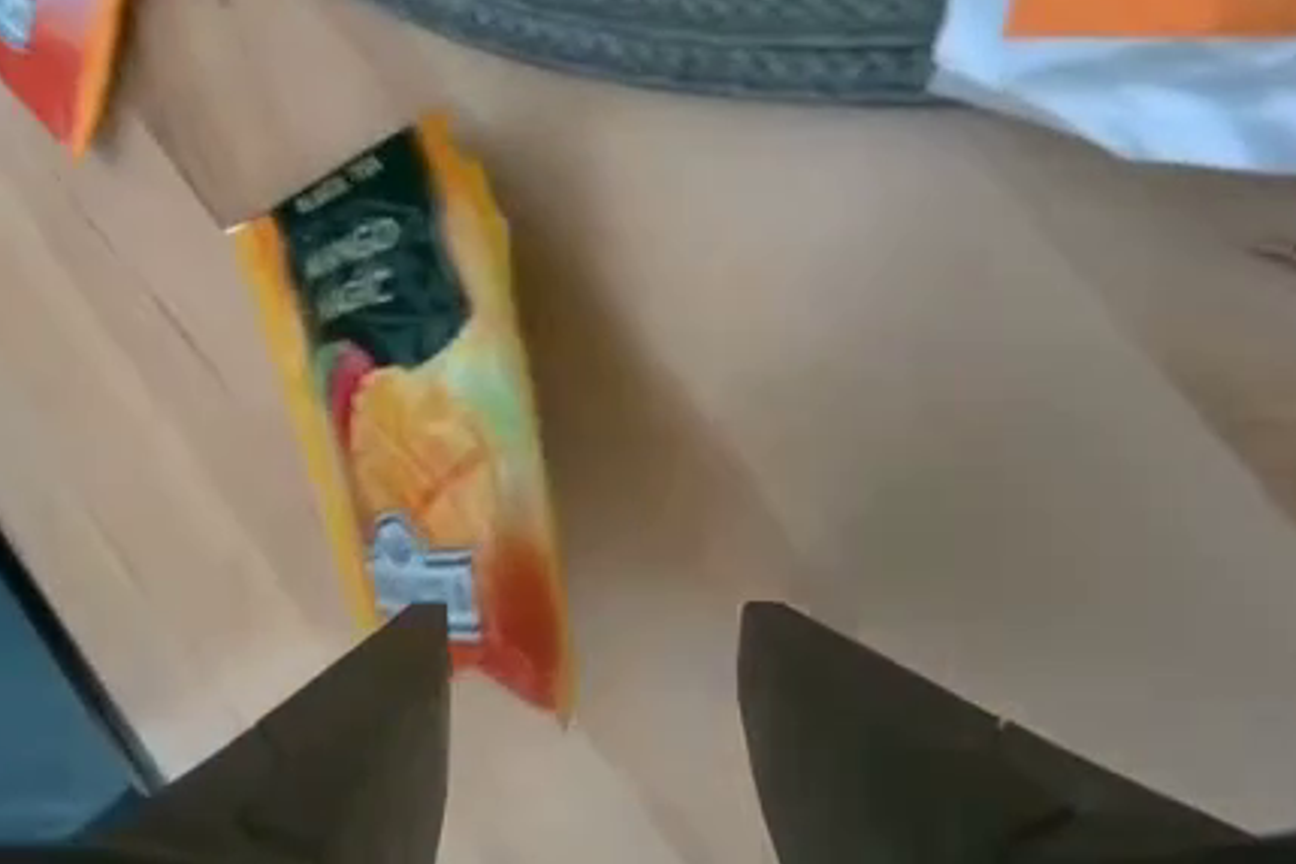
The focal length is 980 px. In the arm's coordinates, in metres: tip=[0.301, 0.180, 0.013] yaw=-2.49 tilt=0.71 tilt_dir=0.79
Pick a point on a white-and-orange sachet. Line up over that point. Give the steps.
White-and-orange sachet: pixel (1246, 22)
Spot straight below the gripper: (704, 569)
Offset right in the picture ≈ 0.041 m
Offset up in the picture ≈ 0.063 m
Picture right, in the arm's axes = (cos(yaw), sin(yaw)) = (cos(-2.49), sin(-2.49)) = (-0.795, -0.606)
Picture up, in the arm's axes = (-sin(yaw), cos(yaw)) = (0.606, -0.795)
Move = offset right * picture right + offset up * picture up = 0.041 * (-0.795, -0.606) + 0.063 * (0.606, -0.795) = (0.006, -0.075) m
New position = tip + move = (0.301, 0.180) + (0.006, -0.075) = (0.307, 0.105) m
Length of the move = sqrt(0.006^2 + (-0.075)^2) = 0.075 m
Lined up before moving (within 0.02 m)? 0.075 >= 0.02, so no
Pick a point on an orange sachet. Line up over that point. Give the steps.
Orange sachet: pixel (415, 427)
Spot straight below the gripper: (704, 569)
Offset right in the picture ≈ -0.036 m
Offset up in the picture ≈ 0.015 m
Picture right, in the arm's axes = (cos(yaw), sin(yaw)) = (cos(-2.49), sin(-2.49)) = (-0.795, -0.606)
Picture up, in the arm's axes = (-sin(yaw), cos(yaw)) = (0.606, -0.795)
Move = offset right * picture right + offset up * picture up = -0.036 * (-0.795, -0.606) + 0.015 * (0.606, -0.795) = (0.038, 0.010) m
New position = tip + move = (0.301, 0.180) + (0.038, 0.010) = (0.339, 0.190) m
Length of the move = sqrt(0.038^2 + 0.010^2) = 0.039 m
Lined up before moving (within 0.02 m)? 0.039 >= 0.02, so no
